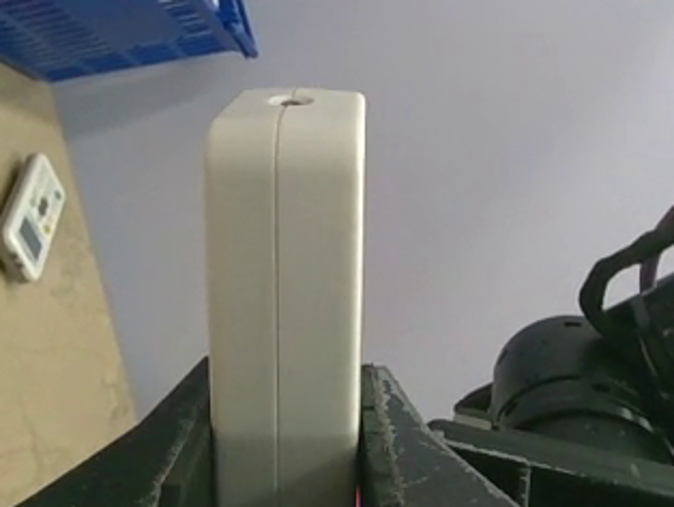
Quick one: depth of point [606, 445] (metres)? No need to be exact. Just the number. 0.23
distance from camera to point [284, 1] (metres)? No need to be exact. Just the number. 0.85
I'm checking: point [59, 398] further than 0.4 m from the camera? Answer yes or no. Yes.
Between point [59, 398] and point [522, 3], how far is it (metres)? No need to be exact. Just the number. 0.57
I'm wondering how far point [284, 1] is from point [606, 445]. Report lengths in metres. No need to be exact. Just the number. 0.71
